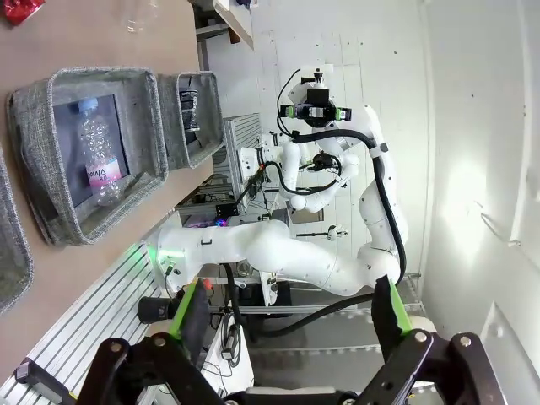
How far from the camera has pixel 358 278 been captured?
2.649ft

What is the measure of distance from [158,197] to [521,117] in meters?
2.217

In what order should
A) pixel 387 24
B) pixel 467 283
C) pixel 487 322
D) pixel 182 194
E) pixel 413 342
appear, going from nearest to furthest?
1. pixel 413 342
2. pixel 182 194
3. pixel 487 322
4. pixel 467 283
5. pixel 387 24

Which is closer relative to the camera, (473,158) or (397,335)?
(397,335)

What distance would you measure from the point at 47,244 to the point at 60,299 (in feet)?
0.269

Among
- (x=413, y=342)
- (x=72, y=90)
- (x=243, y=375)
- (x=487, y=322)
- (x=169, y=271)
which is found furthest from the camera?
(x=487, y=322)

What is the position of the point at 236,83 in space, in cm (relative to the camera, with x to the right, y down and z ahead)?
(-44.2, -147.5, 343.8)

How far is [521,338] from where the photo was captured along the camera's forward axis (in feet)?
5.203

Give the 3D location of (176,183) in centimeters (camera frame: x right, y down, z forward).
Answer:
(-25.0, -6.2, 76.1)

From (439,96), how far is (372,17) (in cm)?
119.0

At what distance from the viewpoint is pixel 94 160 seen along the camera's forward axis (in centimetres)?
39.9

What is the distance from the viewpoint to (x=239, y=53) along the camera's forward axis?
3298mm

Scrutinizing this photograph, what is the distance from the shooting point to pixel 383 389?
2.91 inches

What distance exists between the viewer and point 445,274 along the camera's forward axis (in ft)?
10.616

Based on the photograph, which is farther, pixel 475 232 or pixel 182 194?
pixel 475 232

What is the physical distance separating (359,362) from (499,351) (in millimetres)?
1530

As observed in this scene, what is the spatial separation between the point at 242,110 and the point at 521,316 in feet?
11.663

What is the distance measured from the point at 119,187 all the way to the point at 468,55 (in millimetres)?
2868

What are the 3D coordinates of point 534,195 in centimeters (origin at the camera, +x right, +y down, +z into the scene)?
(177.0, -8.2, 152.8)

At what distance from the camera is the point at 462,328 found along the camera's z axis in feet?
8.814

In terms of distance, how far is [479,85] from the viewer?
201.3cm

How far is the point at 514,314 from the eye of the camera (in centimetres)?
176.7

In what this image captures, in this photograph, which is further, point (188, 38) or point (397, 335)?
point (188, 38)
